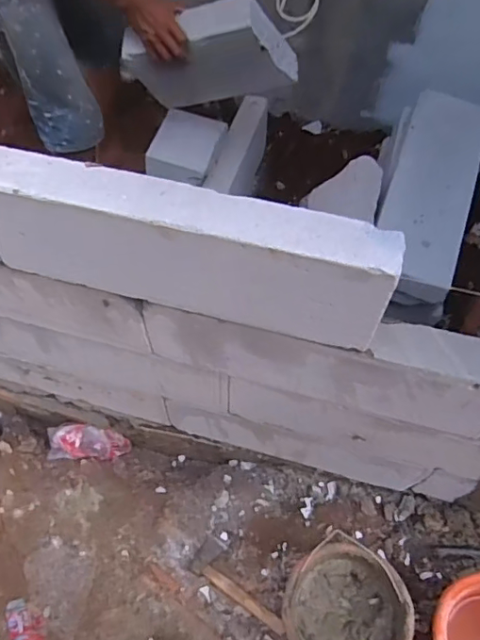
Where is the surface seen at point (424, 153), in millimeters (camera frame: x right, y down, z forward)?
(442, -399, 1320)

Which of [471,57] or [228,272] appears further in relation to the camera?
[471,57]

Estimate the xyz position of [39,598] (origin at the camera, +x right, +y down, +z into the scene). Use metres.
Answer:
(-0.475, 0.658, 1.220)

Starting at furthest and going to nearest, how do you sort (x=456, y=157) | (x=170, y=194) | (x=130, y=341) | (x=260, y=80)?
(x=260, y=80) → (x=456, y=157) → (x=130, y=341) → (x=170, y=194)

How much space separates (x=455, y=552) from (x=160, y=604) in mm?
676

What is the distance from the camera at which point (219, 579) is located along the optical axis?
122.8cm

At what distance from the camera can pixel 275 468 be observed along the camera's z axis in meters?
1.386

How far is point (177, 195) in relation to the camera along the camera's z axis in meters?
0.688

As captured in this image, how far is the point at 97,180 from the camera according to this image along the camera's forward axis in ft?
2.309

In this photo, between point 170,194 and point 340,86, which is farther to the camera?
point 340,86

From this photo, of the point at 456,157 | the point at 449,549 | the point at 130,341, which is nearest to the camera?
the point at 130,341

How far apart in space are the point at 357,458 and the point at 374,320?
0.511m

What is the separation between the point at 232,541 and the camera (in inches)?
49.92

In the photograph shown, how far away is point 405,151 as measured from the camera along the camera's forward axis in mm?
1324

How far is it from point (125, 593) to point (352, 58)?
61.45 inches

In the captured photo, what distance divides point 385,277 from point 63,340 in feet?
2.270

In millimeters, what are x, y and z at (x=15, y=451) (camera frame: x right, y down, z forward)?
(-604, 353, 1398)

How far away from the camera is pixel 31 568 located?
1250 mm

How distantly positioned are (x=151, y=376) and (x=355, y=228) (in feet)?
1.944

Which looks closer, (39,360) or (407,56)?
(39,360)

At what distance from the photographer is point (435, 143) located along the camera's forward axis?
4.372 feet

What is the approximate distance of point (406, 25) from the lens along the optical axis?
1.490m

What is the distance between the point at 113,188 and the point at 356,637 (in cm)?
95.2
